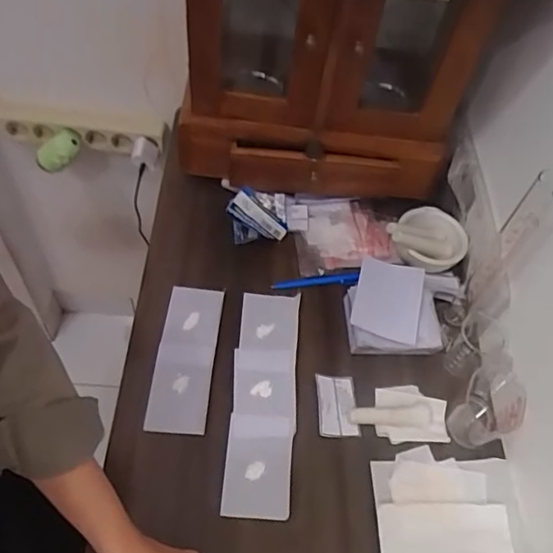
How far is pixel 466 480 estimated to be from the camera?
59.5cm

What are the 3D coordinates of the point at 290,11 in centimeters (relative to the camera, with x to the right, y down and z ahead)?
(1.9, -35.5, 71.6)

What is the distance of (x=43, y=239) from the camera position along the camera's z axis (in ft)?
4.183

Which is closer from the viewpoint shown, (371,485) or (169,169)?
(371,485)

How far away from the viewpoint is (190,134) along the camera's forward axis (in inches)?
28.90

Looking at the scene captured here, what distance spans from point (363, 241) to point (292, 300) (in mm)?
140

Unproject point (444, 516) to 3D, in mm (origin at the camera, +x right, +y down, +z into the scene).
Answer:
(177, 254, 564)

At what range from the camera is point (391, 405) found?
631 millimetres

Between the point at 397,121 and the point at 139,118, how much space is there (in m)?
0.459

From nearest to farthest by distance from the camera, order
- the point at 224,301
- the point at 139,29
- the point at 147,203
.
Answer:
the point at 224,301 < the point at 139,29 < the point at 147,203

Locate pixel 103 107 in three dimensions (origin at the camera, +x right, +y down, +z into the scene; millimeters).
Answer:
(-307, -299, 947)

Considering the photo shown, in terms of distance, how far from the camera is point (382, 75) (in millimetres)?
842

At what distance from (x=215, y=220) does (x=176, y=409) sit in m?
0.303

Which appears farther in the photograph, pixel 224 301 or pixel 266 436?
pixel 224 301

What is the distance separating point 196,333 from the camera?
0.679 meters

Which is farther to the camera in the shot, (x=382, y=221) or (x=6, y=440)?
(x=382, y=221)

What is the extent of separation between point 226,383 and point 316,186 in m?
0.311

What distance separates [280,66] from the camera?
79.1 cm

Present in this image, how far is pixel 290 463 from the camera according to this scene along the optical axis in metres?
0.590

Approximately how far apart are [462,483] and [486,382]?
12.6cm

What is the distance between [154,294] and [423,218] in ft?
1.307

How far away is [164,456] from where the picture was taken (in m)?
0.591

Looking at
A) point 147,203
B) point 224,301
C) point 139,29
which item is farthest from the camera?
point 147,203
